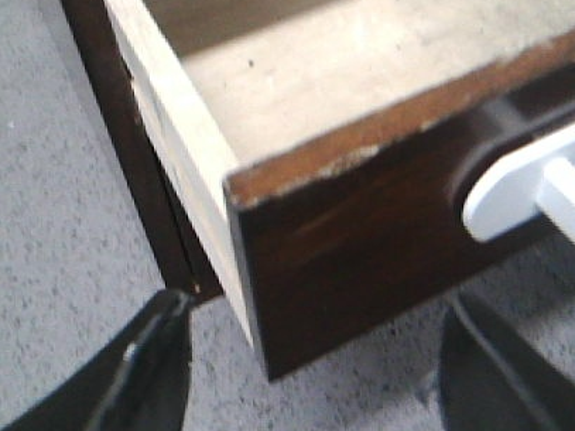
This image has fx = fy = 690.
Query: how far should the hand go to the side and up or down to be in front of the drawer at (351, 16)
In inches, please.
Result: right by 0.7 inches, then up by 0.8 inches
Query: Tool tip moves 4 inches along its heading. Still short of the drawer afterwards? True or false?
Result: true
